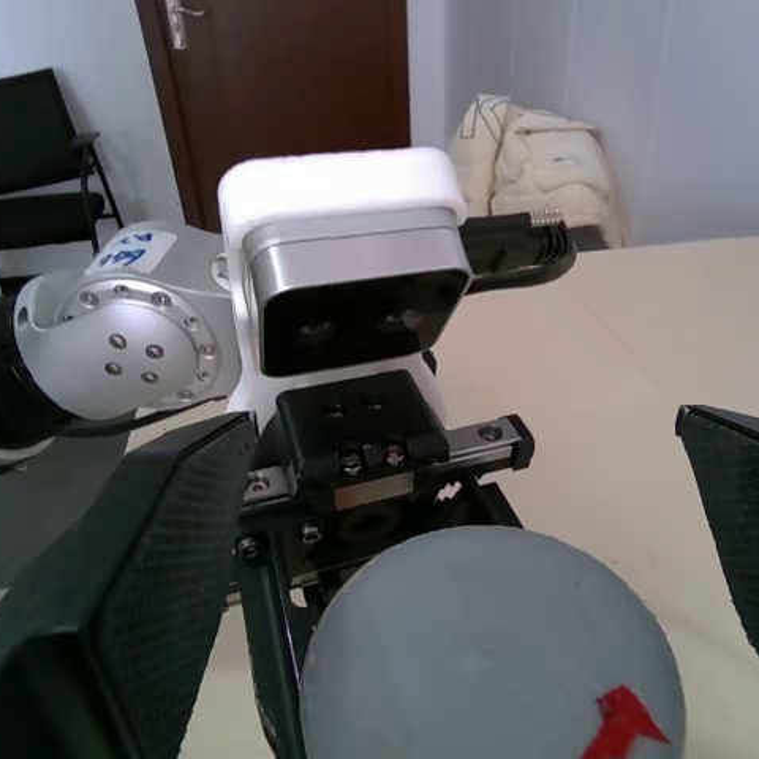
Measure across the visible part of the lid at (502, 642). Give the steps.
Real size ≈ 5.0 cm
Endpoints: (312, 642), (668, 642)
Apparent size = 668 - 312 = 356 px
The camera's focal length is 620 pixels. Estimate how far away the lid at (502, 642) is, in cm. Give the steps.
Distance from the camera = focal length · real size / apparent size = 620 · 5.0 / 356 = 8.7 cm
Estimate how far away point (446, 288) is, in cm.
12.1
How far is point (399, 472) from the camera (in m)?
0.131
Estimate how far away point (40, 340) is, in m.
0.208
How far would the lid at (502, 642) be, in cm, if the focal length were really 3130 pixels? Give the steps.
Distance from the camera = focal length · real size / apparent size = 3130 · 5.0 / 356 = 44.0 cm
